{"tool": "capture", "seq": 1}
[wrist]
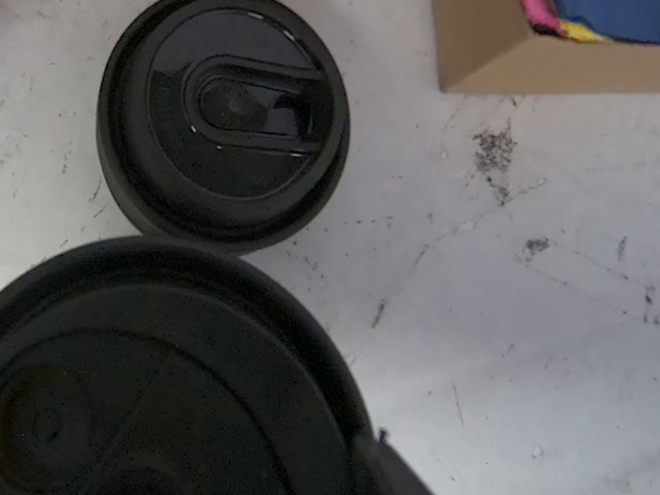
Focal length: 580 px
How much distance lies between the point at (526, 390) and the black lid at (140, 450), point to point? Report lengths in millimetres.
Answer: 187 mm
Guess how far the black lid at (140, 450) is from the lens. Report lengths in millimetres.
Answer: 97 mm
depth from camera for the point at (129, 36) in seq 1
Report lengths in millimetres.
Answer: 181 mm
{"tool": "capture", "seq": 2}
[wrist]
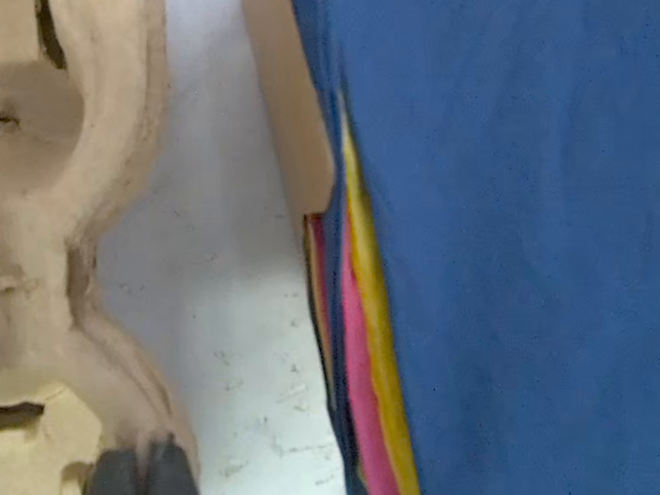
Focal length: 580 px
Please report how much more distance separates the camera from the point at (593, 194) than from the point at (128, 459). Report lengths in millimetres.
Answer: 38 mm
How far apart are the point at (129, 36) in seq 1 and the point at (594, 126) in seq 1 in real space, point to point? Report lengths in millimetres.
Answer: 188 mm
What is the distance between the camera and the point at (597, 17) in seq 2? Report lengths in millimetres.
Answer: 124 mm
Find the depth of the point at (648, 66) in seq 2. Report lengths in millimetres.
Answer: 127 mm
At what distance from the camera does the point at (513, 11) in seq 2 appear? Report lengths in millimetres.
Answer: 120 mm
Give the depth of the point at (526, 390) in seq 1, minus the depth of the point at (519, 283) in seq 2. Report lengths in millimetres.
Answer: 135 mm
